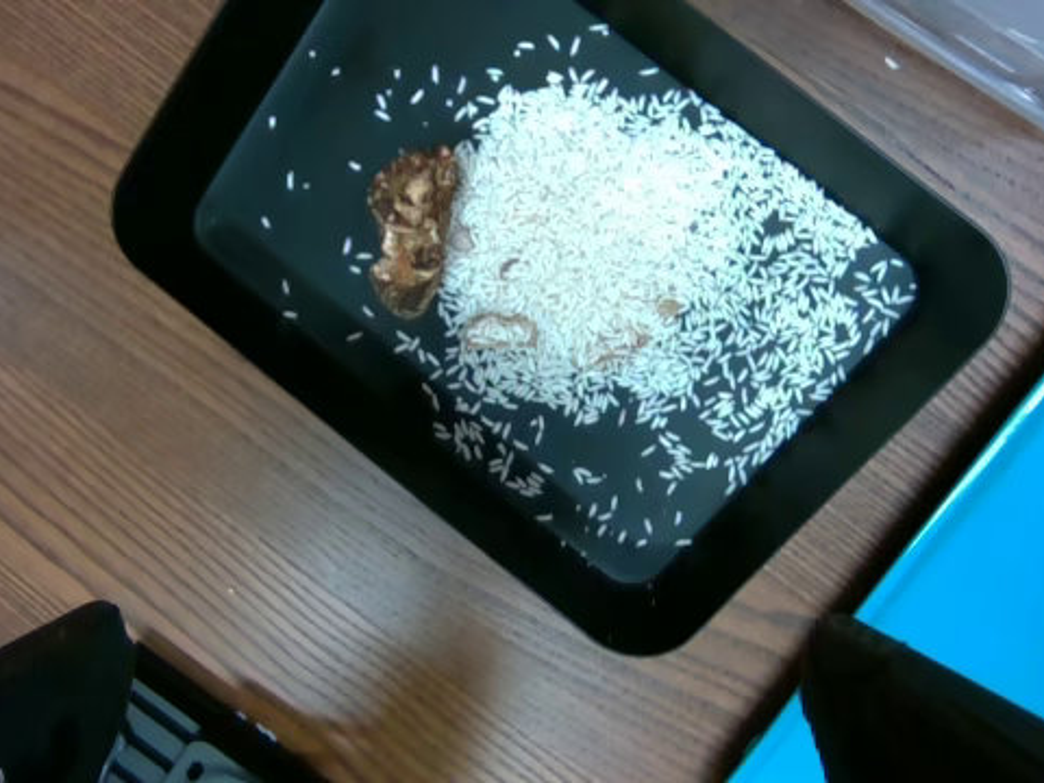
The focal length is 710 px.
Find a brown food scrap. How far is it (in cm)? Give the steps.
Location: (416, 183)
Opposite edges: (393, 311), (419, 153)
Size in pixels = √((419 - 393)² + (311 - 153)²) = 160 px
Actual size ≈ 5.9 cm
Distance from the camera = focal length · actual size / size in pixels = 710 · 5.9 / 160 = 26.2 cm
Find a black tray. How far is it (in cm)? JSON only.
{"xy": [638, 599], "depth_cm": 28.7}
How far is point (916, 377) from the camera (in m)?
0.236
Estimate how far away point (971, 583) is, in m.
0.268
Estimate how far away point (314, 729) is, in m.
0.338
